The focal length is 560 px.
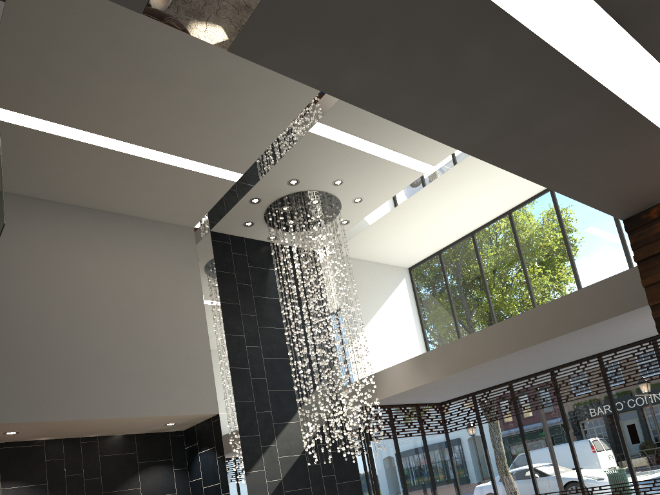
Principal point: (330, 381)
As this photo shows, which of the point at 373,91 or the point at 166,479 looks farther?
the point at 166,479

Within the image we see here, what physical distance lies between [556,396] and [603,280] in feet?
10.9

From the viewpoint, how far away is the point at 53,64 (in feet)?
18.3

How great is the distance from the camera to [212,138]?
23.2ft

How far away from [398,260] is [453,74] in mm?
9918

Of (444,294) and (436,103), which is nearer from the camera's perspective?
(436,103)

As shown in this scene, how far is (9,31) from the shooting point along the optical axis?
514 cm

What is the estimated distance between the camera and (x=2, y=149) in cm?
662

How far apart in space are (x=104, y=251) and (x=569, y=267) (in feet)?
25.0

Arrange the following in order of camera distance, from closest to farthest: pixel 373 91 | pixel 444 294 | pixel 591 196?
pixel 373 91
pixel 591 196
pixel 444 294

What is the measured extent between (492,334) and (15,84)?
660 cm

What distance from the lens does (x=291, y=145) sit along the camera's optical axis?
750 centimetres

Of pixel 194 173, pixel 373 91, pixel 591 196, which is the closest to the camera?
pixel 373 91

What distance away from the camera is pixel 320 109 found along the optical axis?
22.7 ft

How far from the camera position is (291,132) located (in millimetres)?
7241

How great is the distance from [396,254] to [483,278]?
6.16ft

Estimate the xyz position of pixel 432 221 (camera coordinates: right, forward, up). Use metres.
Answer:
(1.92, 10.45, 3.00)

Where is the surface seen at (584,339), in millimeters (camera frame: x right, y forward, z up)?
(3626, 7924, 585)

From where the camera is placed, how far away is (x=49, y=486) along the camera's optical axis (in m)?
7.95

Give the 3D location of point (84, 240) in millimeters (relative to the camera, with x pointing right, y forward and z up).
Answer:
(-3496, 7901, 1994)

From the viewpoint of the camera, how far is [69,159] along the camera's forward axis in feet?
23.0

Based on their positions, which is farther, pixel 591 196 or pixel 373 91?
pixel 591 196

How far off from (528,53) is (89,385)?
6707 millimetres
